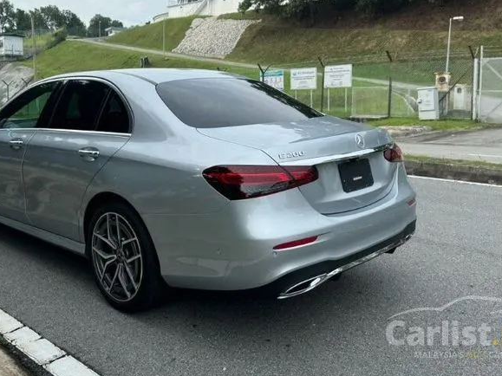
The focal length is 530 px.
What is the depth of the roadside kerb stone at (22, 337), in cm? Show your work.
Edge pixels: (3, 336), (40, 337)
Actual size ≈ 22.3 cm
Apparent size = √((40 − 3)² + (337 − 336)²) = 37 px
Depth = focal length × actual size ÷ apparent size = 530 × 22.3 ÷ 37 = 319.4 cm
